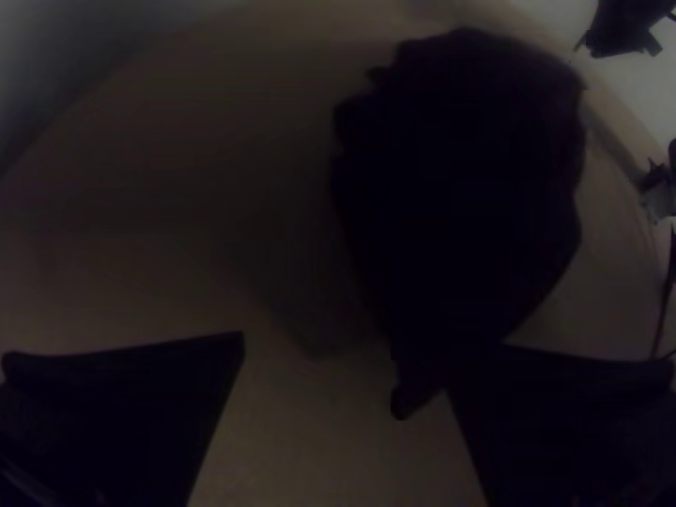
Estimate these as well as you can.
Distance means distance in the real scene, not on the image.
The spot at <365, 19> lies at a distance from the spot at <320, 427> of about 485 mm.
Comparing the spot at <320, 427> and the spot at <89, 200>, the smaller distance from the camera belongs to the spot at <320, 427>.
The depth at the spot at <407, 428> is 215 mm.
